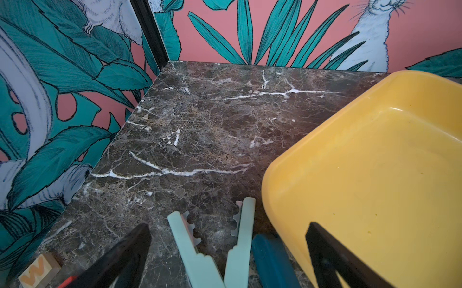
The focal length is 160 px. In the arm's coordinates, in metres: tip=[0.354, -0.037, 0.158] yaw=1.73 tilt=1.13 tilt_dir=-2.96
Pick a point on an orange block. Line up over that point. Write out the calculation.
Orange block: at (44, 268)
Where the gripper would land: (232, 252)
Error right in the picture ≈ -0.239 m
Error up in the picture ≈ -0.012 m
Picture right, in the arm's axes = (cos(yaw), sin(yaw)) = (cos(1.73), sin(1.73)) = (-0.159, 0.987)
Picture up, in the arm's axes = (-sin(yaw), cos(yaw)) = (-0.987, -0.159)
Move = error right × picture right + error up × picture up = -0.239 × (-0.159, 0.987) + (-0.012) × (-0.987, -0.159) = (0.050, -0.234) m
New position = tip + move = (0.354, -0.037) + (0.050, -0.234) = (0.404, -0.271) m
Distance to move = √(0.050² + (-0.234)²) = 0.239 m
Already lined up (within 0.02 m)? 0.239 ≥ 0.02, so no
